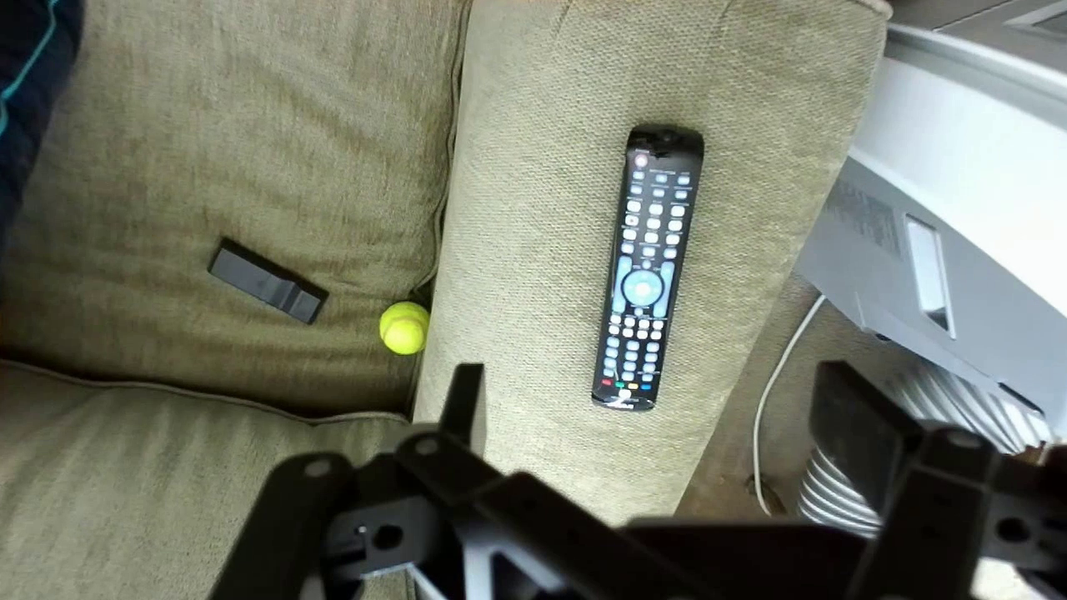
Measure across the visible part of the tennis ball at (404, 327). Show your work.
True size: about 6.5 cm
Endpoints: (404, 302), (404, 354)
Size in pixels = 354 - 302 = 52 px
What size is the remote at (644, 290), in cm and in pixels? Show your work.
True size: about 20.8 cm
Endpoints: (627, 409), (668, 126)
Size in pixels = sqrt((668 - 627)^2 + (409 - 126)^2) = 286 px
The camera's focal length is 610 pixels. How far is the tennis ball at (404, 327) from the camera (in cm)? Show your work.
Distance = focal length * true size / size in pixels = 610 * 6.5 / 52 = 76.2 cm
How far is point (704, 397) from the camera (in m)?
0.511
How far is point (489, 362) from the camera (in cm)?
52.0
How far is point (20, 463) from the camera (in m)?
0.622
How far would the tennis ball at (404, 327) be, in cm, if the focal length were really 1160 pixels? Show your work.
Distance = focal length * true size / size in pixels = 1160 * 6.5 / 52 = 145.0 cm
